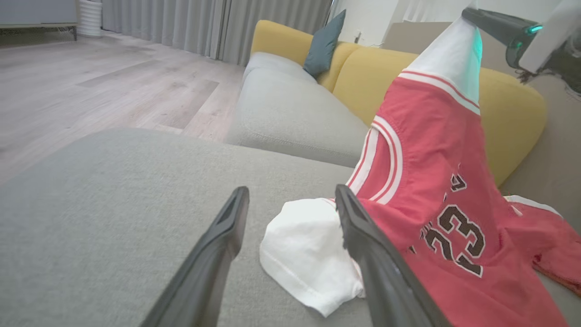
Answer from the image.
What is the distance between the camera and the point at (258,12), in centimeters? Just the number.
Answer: 304.8
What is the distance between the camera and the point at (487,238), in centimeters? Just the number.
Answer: 29.7
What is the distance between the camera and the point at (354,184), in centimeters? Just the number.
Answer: 29.0
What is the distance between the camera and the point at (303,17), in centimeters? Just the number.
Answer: 315.2
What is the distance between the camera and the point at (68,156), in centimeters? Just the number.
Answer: 28.7
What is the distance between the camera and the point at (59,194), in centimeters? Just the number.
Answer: 22.7
